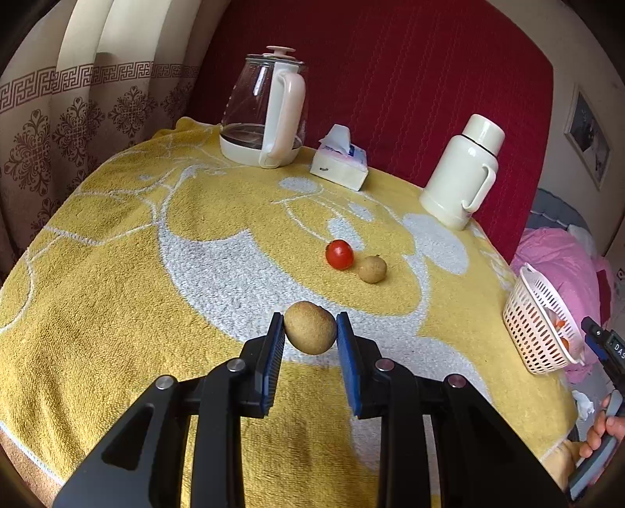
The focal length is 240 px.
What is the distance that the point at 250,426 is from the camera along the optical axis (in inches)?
4.27

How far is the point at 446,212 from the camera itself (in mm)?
427

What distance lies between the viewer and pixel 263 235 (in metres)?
0.240

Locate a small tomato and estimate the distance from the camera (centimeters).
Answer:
[340,254], 22.3 centimeters

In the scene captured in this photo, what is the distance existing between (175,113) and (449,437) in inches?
39.12

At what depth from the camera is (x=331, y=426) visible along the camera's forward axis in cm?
12.1

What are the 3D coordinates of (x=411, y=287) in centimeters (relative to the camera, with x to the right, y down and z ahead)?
(11.1, 3.3, 24.5)

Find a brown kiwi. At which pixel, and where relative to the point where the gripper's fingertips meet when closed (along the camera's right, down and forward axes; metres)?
(309,327), offset (0.000, -0.002, -0.022)

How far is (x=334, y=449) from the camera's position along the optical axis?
0.355 ft

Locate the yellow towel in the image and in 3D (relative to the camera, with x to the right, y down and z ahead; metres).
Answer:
(117, 274), at (-0.153, 0.013, 0.146)

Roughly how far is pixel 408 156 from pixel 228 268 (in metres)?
0.903

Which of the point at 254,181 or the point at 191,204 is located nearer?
the point at 191,204

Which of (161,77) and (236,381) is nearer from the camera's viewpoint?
(236,381)

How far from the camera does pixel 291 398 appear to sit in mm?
129

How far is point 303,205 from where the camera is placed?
0.294m

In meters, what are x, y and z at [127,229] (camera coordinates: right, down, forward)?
(-0.174, -0.027, 0.180)

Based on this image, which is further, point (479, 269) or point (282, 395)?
point (479, 269)

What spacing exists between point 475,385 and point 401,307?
0.373 feet

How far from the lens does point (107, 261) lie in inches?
5.88

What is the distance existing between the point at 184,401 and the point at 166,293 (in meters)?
0.115
